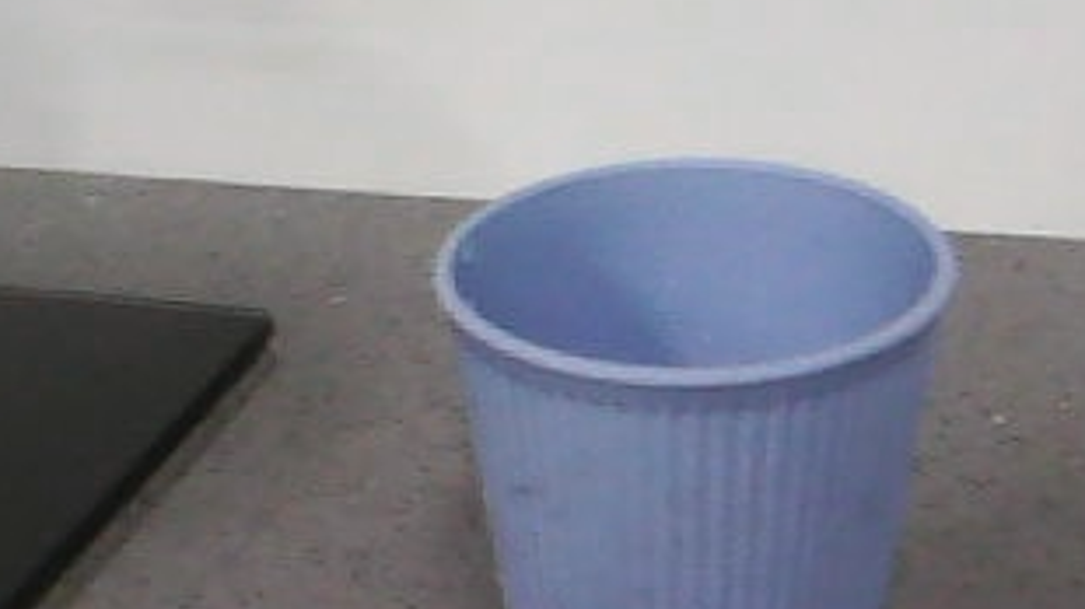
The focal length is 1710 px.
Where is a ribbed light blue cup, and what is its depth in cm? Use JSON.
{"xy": [694, 337], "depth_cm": 30.3}
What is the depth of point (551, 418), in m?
0.245
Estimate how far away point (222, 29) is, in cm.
56.6
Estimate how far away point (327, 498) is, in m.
0.411
